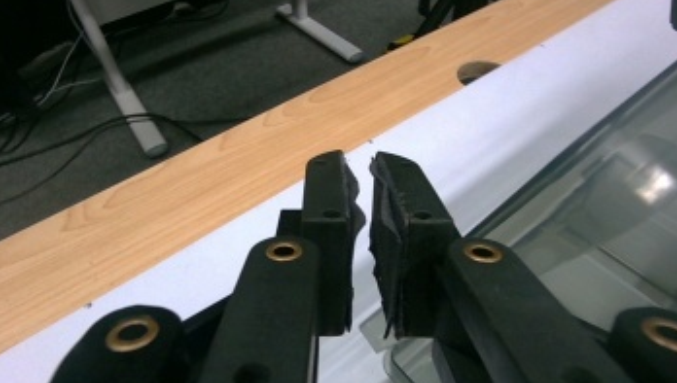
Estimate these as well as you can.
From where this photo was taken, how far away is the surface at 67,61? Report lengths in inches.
61.1 inches
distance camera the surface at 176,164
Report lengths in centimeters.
32.1 centimeters
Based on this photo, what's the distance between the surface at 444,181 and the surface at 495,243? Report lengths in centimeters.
19.9 centimeters
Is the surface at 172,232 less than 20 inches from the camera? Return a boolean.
true
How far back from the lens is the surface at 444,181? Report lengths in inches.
10.9 inches
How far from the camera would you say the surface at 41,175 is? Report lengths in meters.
1.243 meters
